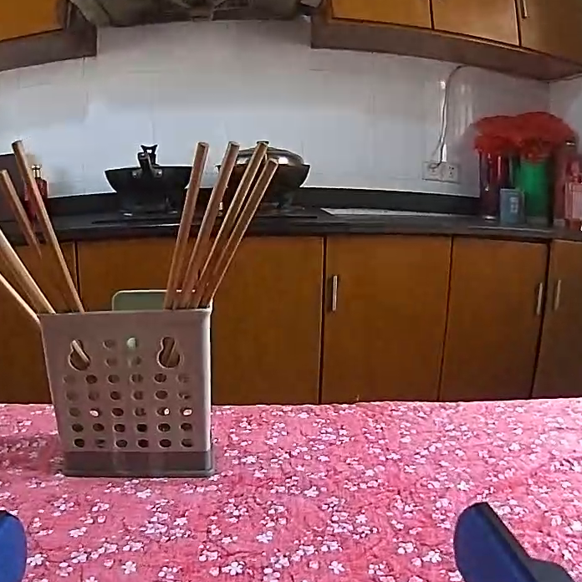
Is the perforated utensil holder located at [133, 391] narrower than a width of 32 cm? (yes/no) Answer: yes
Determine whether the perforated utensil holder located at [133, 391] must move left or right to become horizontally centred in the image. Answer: right
